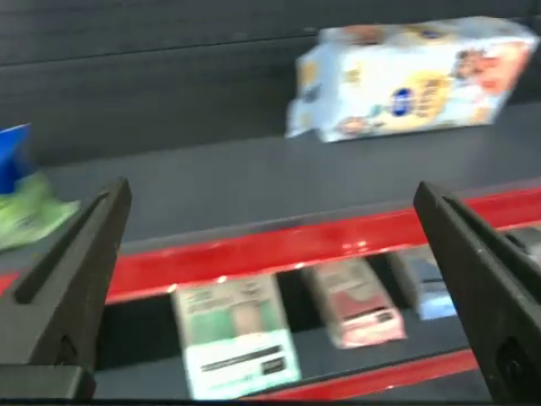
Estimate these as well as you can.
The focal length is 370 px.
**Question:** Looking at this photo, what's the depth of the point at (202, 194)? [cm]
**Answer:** The depth is 35.7 cm.

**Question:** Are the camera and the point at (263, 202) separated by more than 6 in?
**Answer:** Yep

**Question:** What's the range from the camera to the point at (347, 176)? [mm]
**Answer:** Close to 371 mm.

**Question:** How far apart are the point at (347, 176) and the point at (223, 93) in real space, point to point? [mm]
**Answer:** Estimated: 232 mm.

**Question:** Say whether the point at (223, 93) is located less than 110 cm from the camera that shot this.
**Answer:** Yep

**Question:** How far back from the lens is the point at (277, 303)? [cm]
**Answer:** Estimated at 61.6 cm.

